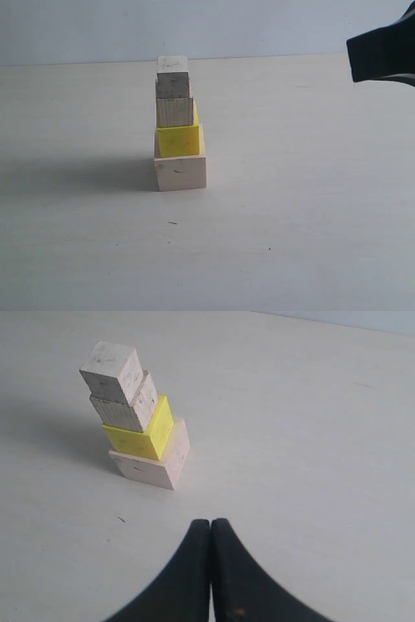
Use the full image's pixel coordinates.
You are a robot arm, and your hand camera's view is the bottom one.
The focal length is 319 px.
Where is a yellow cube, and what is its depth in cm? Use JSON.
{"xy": [138, 437], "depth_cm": 36.6}
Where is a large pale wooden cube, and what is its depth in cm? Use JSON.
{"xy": [152, 467], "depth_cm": 42.0}
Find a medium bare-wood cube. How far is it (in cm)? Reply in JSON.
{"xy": [122, 410], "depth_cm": 32.7}
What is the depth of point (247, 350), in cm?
60.5
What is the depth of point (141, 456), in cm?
41.0
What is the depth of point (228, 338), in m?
0.625
